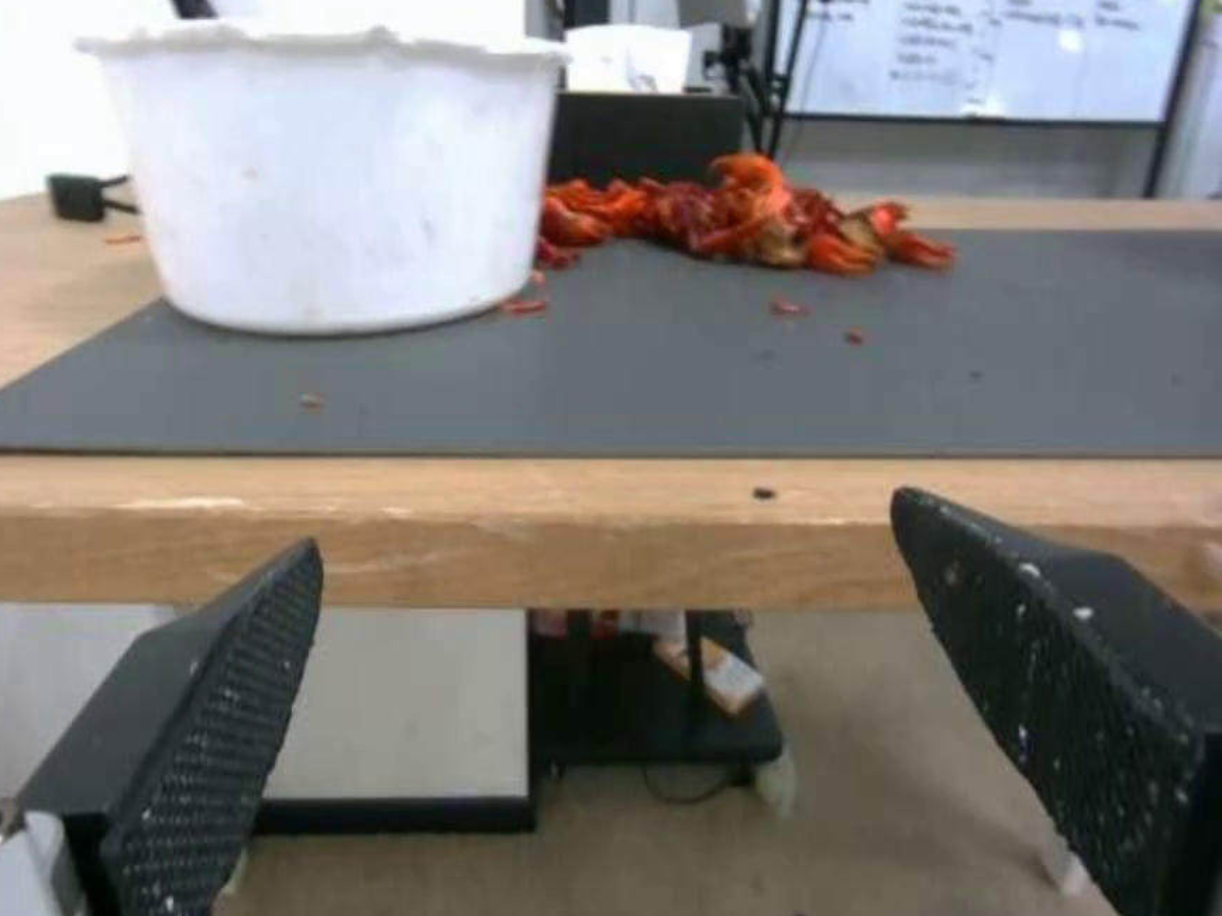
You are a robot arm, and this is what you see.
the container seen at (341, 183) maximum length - 175 millimetres
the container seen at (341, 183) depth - 262 millimetres
